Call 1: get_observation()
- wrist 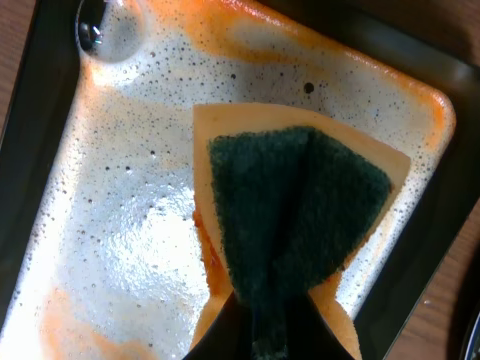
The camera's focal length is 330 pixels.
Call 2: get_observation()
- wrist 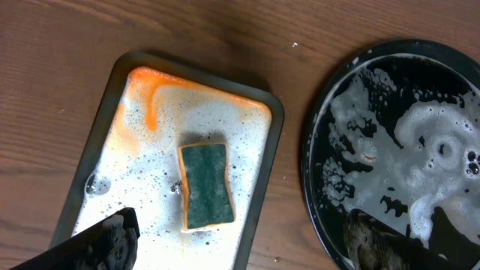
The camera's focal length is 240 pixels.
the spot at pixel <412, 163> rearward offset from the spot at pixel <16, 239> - 8 cm
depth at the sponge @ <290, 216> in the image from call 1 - 8 cm
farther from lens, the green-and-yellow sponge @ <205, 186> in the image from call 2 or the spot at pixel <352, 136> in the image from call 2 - The spot at pixel <352, 136> in the image from call 2
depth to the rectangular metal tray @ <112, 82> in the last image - 26 cm
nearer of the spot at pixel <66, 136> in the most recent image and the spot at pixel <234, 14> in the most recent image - The spot at pixel <66, 136> in the most recent image
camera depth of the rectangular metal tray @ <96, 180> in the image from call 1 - 17 cm
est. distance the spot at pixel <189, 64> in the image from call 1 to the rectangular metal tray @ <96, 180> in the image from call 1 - 7 cm
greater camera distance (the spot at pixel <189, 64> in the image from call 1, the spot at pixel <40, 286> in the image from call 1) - The spot at pixel <40, 286> in the image from call 1
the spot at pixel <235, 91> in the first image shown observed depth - 15 cm
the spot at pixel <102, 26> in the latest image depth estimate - 29 cm
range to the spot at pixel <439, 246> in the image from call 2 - 33 cm
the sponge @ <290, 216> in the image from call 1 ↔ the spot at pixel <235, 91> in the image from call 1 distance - 9 cm
